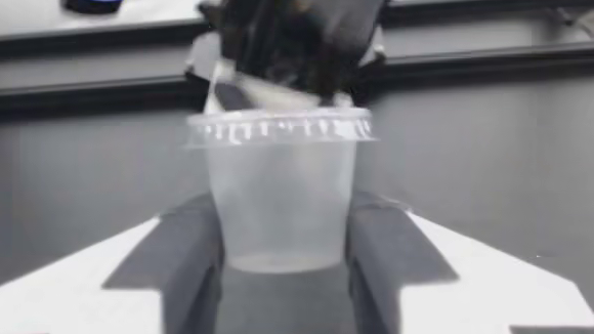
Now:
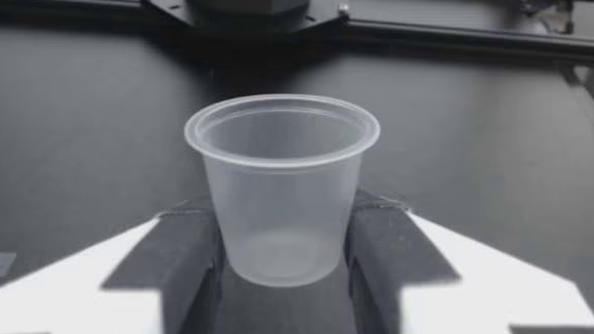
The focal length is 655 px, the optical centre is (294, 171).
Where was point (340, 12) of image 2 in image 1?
[376, 53]
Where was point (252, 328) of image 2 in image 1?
out of view
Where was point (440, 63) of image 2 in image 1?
[483, 86]
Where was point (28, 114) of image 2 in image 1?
[94, 197]
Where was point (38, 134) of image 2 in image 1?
[105, 214]
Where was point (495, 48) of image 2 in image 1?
[536, 63]
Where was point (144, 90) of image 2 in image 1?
[198, 158]
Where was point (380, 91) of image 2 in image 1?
[425, 124]
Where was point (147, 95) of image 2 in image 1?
[202, 162]
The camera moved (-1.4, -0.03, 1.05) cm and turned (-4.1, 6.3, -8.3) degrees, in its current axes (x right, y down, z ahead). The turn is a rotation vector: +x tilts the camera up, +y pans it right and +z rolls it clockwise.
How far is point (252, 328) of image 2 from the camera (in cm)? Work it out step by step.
Match in image 1: out of view, so can't triangulate
Depth ≈ 33.5 cm
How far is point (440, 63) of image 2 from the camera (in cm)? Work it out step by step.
Match in image 1: (483, 86)
Lens distortion: small
With the camera's turn undone = (483, 86) rotated by (4.1, -6.3, 8.3) degrees = (422, 64)
Shift in x = 422 − 440 = -18 px
Pixels from centre = 422 − 294 = 128 px
Depth = (focal length × move right − pixels from centre × move ahead) ÷ shift = (655 × (-1.4) − 128 × 1.05) ÷ (-18) = (-917 − 134.4) ÷ (-18) = -1051.4 ÷ (-18) = 58.4 cm
